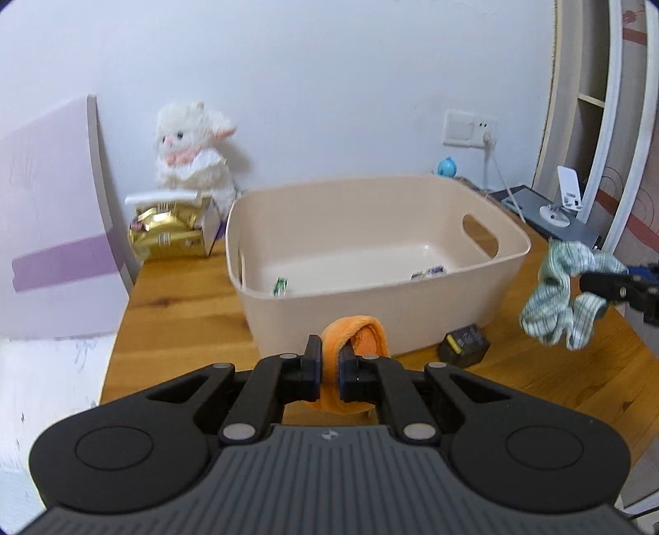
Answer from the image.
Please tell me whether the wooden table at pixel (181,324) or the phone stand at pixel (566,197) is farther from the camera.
The phone stand.
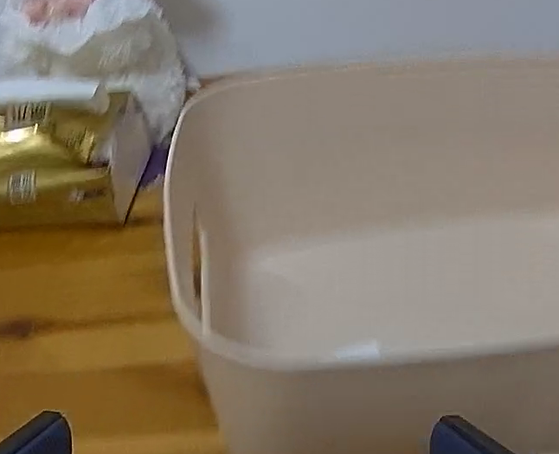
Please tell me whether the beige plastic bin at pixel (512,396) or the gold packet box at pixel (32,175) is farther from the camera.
The gold packet box.
